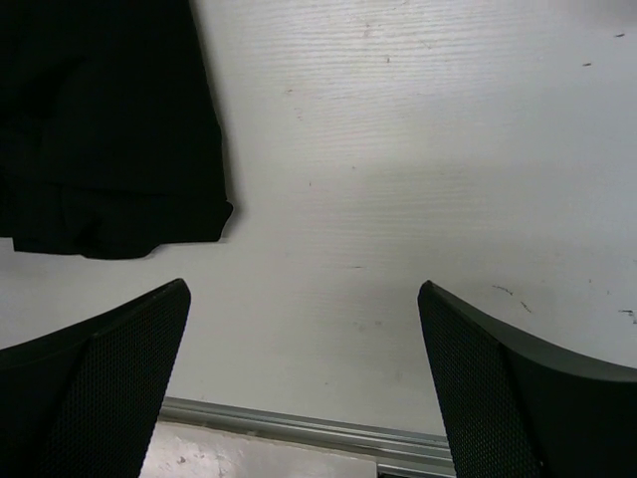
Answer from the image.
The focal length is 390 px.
Q: Estimate the distance from the camera to the shorts at (99, 130). Answer in centimeters. Number only.
A: 29.9
Q: How far back from the lens is the point at (44, 317), in centimeters? Number only.
A: 43.7
Q: Out of the point at (553, 462) and the point at (196, 226), which is closer in?
A: point at (553, 462)
Q: Roughly how far is the shorts at (99, 130) from the point at (526, 451) in the actual scene, in centimeters? Number only.
A: 33.3
Q: If I'm looking through this camera, how far away is the point at (526, 451), in centimeters? Number only.
A: 7.3
